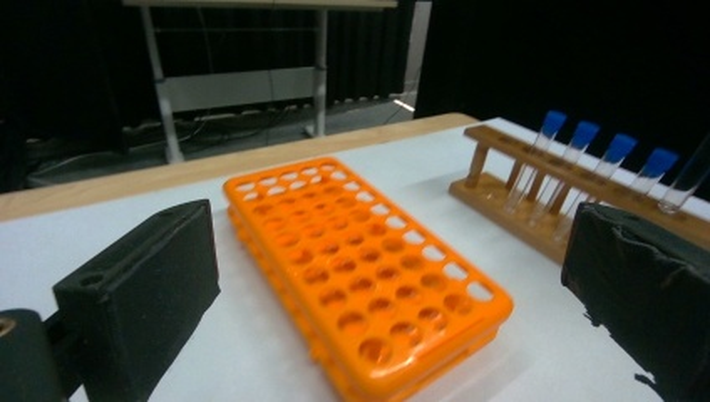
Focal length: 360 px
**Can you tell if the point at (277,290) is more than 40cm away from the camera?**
No.

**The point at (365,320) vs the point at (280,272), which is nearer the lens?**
The point at (365,320).

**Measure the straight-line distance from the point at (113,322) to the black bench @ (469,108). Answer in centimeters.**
I don't see the black bench anywhere in the frame.

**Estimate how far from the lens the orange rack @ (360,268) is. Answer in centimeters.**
~25.7cm.

